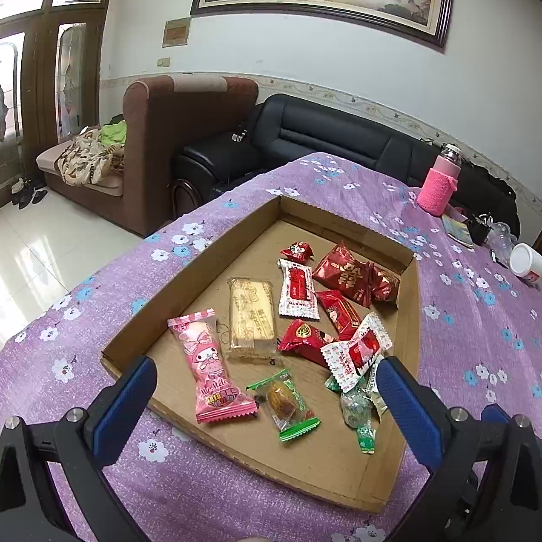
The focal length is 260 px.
Tell me: the green-edged candy at 285,397 or the pink-sleeved bottle at 440,187, which is nearer the camera?
Answer:
the green-edged candy
The pink Melody pack at 212,370 or the beige biscuit bar at 250,319: which one is farther away from the camera?
Answer:
My answer is the beige biscuit bar.
The shallow cardboard tray at 193,268 to the green-edged candy at 285,397, how far? Round it.
Answer:
I'd say 5 inches.
Pick the nearer of the shallow cardboard tray at 193,268 and the black sofa at 334,136.
Answer:
The nearer one is the shallow cardboard tray.
